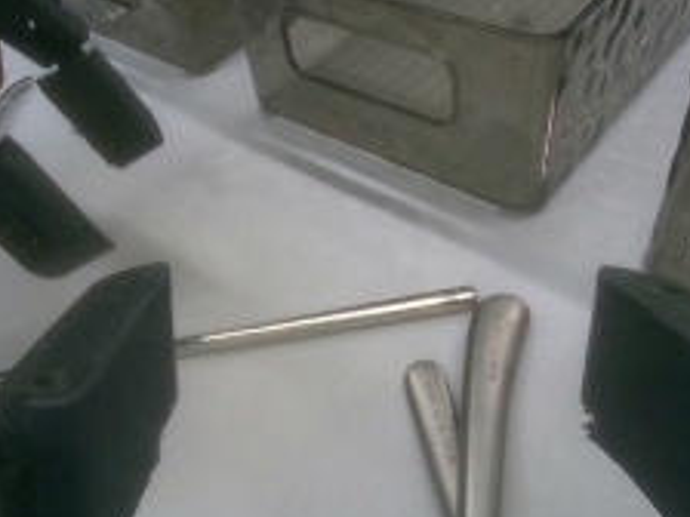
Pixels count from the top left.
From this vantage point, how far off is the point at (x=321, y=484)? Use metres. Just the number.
0.196

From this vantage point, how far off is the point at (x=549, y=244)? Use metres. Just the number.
0.252

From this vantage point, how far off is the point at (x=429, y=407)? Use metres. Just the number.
0.207

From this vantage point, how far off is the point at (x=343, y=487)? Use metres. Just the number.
0.195

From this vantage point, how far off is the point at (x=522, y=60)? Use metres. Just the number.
0.215

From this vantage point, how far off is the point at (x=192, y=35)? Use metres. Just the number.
0.345

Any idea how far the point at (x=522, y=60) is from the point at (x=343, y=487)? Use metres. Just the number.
0.143

